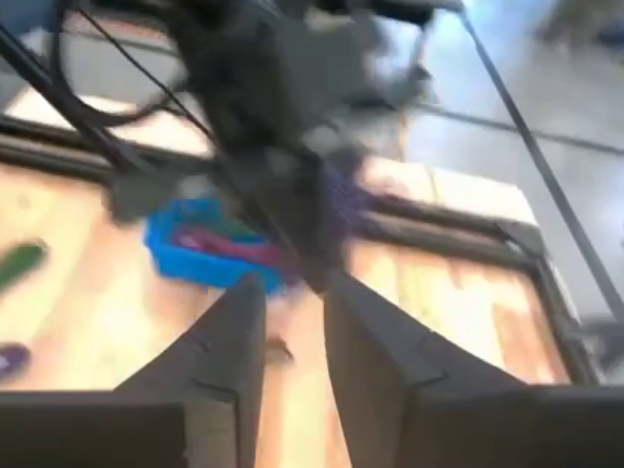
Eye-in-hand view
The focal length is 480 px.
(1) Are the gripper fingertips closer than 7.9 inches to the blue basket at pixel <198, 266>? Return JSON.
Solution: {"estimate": false}
